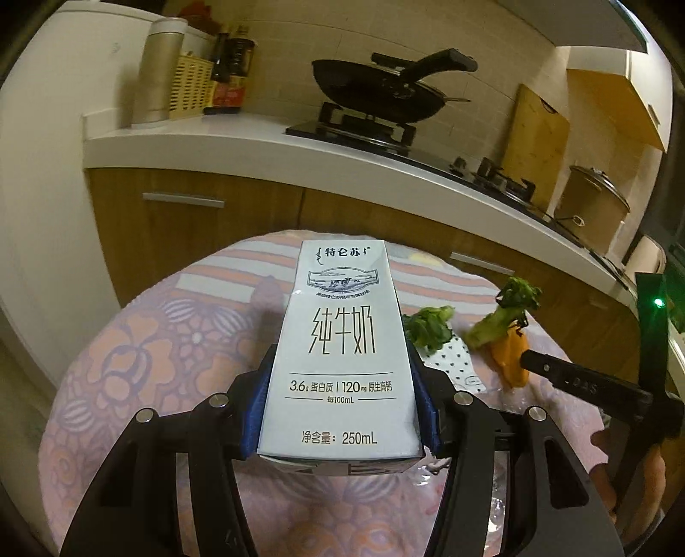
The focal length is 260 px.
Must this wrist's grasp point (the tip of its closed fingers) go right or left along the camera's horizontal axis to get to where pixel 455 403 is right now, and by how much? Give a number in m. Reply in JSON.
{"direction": "right", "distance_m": 0.038}

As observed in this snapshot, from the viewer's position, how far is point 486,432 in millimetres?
60

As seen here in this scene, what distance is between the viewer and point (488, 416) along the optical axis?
0.217 feet

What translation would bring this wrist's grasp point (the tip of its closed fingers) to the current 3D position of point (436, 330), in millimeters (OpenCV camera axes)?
(77, 2, 71)

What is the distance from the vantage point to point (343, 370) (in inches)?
3.85

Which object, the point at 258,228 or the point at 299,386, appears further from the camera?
the point at 258,228

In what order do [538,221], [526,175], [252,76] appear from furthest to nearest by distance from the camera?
[526,175] → [252,76] → [538,221]

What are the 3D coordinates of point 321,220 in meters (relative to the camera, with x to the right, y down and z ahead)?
(-0.029, -0.088, 0.355)

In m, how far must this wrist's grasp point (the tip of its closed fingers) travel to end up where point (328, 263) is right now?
0.050

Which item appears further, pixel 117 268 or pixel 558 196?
pixel 558 196

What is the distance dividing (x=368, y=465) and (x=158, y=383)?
0.473ft

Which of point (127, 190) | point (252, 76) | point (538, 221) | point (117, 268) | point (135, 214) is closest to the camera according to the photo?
point (127, 190)

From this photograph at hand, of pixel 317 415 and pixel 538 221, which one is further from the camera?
pixel 538 221

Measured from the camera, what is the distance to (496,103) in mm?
668

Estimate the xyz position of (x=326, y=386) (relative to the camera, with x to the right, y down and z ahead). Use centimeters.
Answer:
(-0.6, 3.8, 9.2)

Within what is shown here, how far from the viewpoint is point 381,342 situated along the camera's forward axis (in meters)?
0.109

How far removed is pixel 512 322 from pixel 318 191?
27.6 cm

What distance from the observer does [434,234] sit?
36.7cm

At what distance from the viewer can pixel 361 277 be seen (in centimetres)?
13.9

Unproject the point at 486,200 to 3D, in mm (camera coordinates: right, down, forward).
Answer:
(219, -127, 344)

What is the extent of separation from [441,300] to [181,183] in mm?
377

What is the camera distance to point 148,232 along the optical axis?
34.2 centimetres

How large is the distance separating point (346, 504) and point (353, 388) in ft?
0.303

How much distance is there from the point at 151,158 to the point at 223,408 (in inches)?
14.59

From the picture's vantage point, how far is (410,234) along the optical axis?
1.207 feet

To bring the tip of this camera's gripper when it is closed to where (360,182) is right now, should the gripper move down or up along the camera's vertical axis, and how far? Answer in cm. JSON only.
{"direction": "up", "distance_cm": 16.1}

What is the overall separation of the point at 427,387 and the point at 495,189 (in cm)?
50.5
